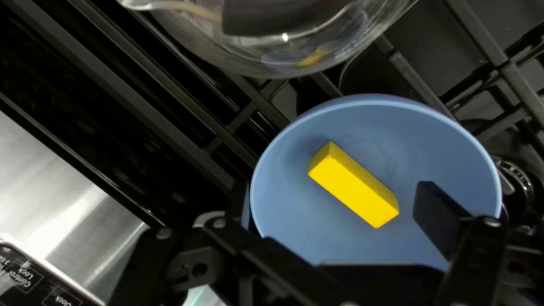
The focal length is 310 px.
Say the depth of point <473, 176>. In centimetres, please. Digits only.
20
How far do you reckon point <241, 204> is from point <473, 176> in centimetres? Digits only.
16
Give me the depth of point <375, 128>. In centimetres, please. Digits only.
25
camera to point <424, 230> distance pls
In centimetres, please. Digits only.
15
Identify whichever of point <241, 204> and point <267, 127> lies farther from the camera.
point <267, 127>
i need the depth for point <454, 240>
In centimetres, please. Digits only.
13
Calculate the distance from point <375, 128> to point <454, 240>. In centimetres, please. Digits only.
14
Find the distance between point <245, 89> and the camera. In centimetres, please. Digits only.
27
